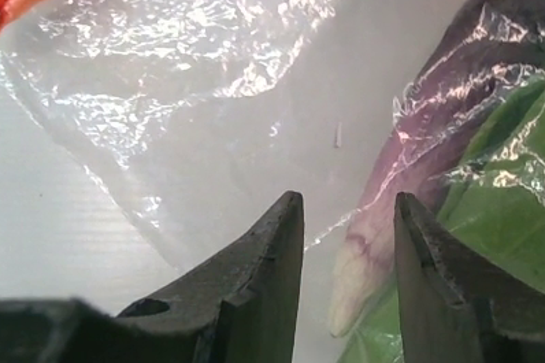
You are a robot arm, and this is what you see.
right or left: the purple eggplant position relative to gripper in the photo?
right
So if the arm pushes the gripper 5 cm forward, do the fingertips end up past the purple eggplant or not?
no
